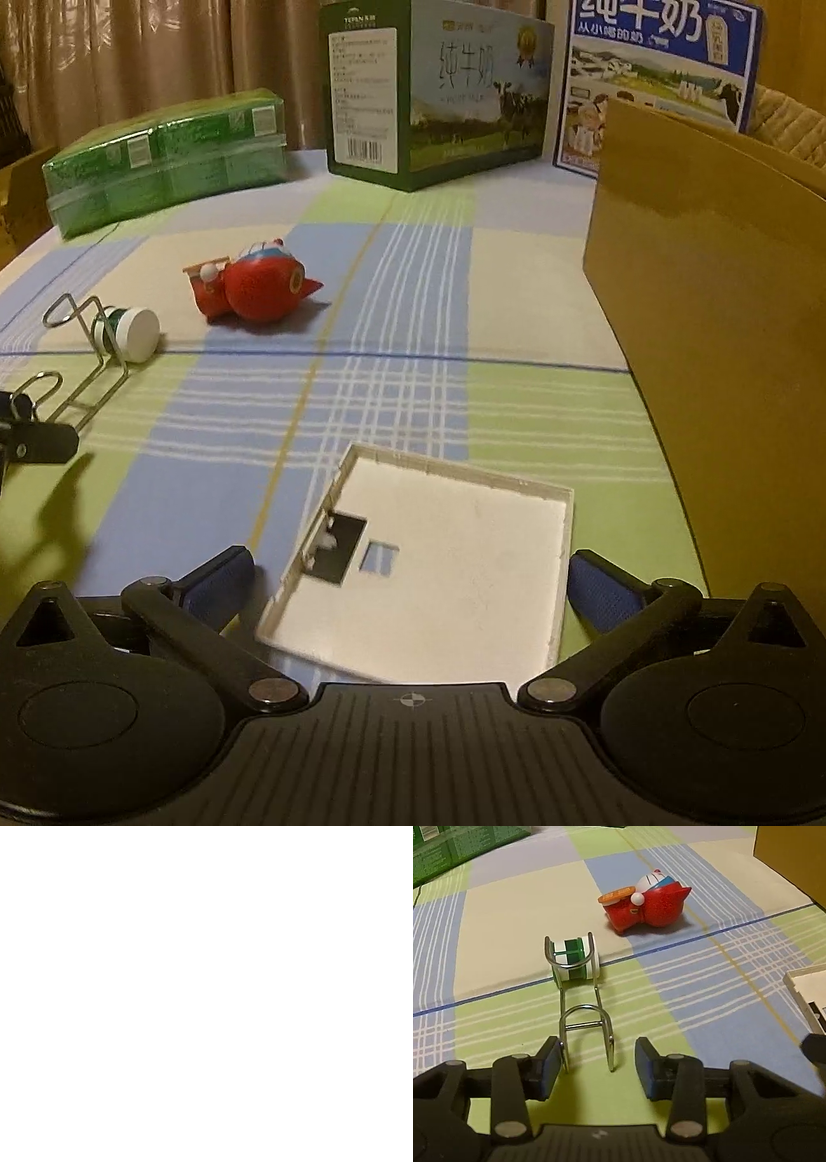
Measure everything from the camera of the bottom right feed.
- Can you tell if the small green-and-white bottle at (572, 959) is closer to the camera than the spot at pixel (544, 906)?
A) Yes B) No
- A
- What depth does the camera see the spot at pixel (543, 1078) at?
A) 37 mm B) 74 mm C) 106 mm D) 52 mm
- C
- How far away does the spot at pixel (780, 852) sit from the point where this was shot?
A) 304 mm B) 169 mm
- A
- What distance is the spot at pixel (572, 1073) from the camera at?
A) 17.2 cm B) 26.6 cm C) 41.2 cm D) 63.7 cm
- A
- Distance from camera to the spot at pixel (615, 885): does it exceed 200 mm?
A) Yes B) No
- A
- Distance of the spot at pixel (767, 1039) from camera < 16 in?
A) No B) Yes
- B
